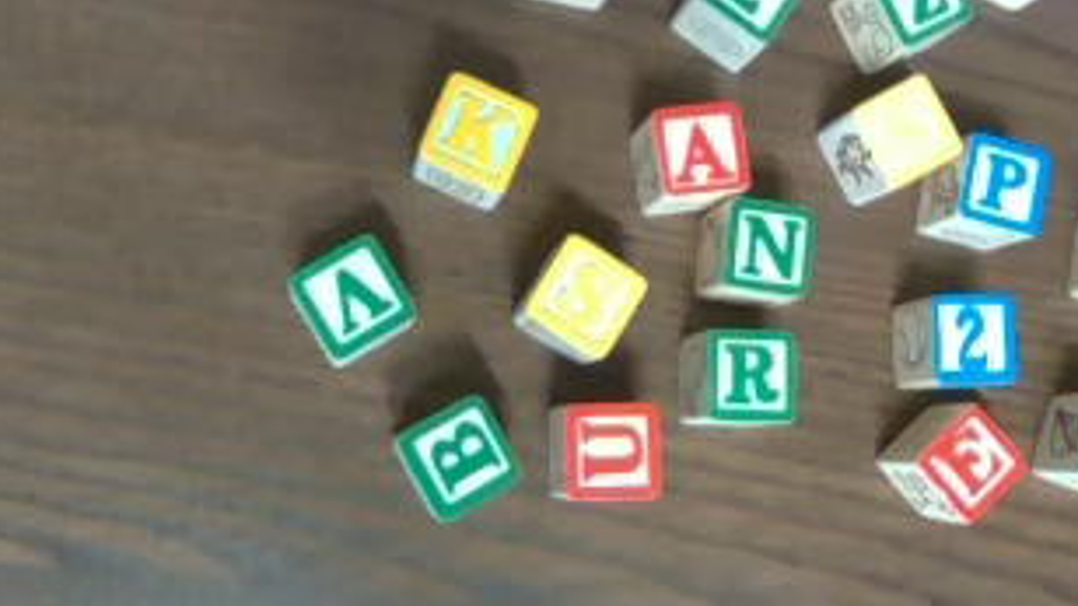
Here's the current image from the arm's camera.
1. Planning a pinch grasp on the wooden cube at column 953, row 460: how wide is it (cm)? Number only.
3.8
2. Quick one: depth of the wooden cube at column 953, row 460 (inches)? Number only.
14.8
